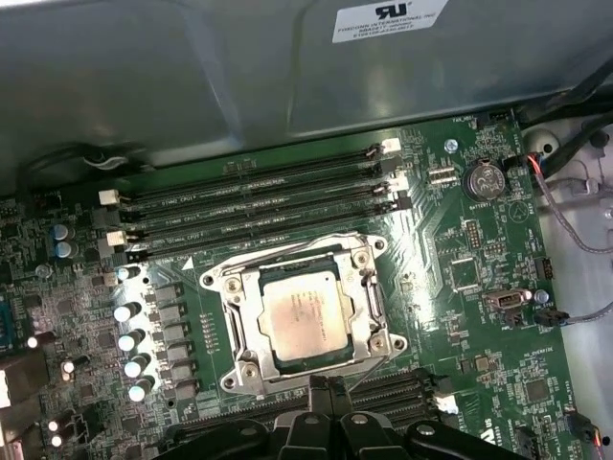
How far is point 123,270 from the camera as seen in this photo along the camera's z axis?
0.624 ft

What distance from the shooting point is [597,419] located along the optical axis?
0.23m

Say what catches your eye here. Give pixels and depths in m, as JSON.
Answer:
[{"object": "round coin battery", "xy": [486, 181], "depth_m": 0.209}, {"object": "silvery cpu cover", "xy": [359, 288], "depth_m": 0.201}, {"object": "green motherboard", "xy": [460, 278], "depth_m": 0.213}]

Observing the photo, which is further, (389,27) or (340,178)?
(340,178)

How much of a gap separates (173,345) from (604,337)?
25.7cm

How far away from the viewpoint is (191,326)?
0.20m

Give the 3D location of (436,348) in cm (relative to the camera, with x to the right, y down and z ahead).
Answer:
(7.2, 6.4, 21.0)

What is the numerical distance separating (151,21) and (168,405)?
0.18m

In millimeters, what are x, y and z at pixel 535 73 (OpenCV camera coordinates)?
(106, -75, 174)

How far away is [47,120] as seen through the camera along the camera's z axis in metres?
0.13

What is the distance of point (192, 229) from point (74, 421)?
10.9 cm

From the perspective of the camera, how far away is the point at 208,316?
0.658ft

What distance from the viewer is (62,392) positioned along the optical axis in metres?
0.19

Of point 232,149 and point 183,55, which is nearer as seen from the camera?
point 183,55

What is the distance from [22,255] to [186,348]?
98mm

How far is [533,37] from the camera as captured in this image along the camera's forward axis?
0.439ft

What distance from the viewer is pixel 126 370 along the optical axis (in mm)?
189
